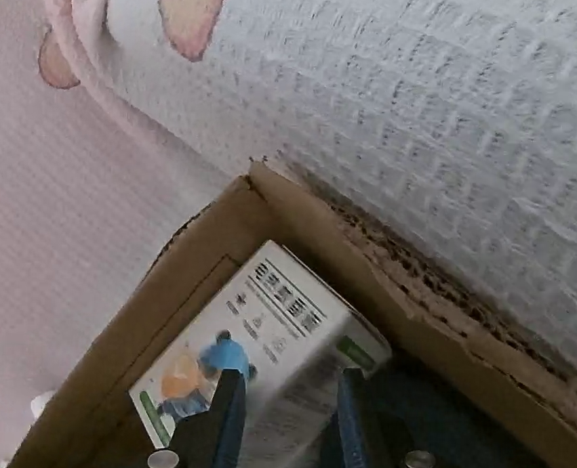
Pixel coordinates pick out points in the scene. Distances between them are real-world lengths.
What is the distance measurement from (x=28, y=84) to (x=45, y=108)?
29 mm

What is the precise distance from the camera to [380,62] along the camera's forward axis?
8.7cm

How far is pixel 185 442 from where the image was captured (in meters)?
0.08

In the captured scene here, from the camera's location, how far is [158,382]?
0.14 metres

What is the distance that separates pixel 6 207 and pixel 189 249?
1.011 ft

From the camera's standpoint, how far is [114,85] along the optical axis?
0.25m

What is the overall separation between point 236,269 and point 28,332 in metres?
0.36

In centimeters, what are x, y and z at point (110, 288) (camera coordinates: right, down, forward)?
(-18.5, 5.5, 40.3)

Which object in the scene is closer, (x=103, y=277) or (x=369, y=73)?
(x=369, y=73)

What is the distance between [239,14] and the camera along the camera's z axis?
118mm

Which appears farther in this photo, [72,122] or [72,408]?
[72,122]

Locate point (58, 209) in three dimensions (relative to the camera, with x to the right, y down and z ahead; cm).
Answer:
(-22.0, -2.7, 35.7)

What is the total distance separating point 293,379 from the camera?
0.386 ft

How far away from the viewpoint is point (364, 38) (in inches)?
3.43

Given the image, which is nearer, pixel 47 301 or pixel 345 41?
pixel 345 41

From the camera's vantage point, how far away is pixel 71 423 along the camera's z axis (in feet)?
0.45

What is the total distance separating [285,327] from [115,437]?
9.4cm

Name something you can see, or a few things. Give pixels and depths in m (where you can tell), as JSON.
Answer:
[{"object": "cardboard box", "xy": [525, 357]}, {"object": "white cartoon-printed carton", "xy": [267, 357], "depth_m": 0.123}]
